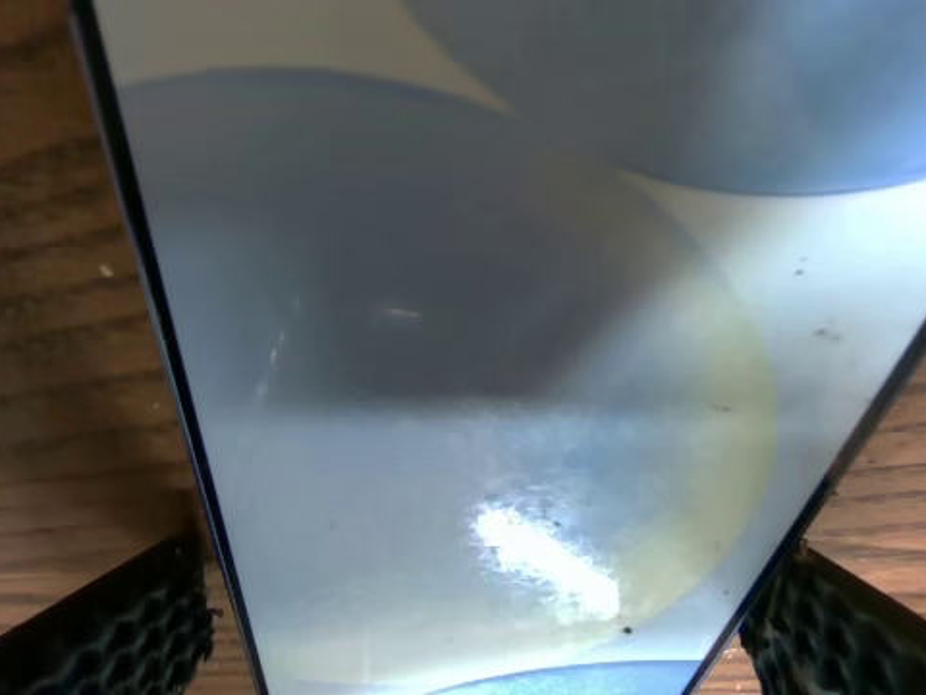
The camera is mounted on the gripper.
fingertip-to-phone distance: 5.9 centimeters
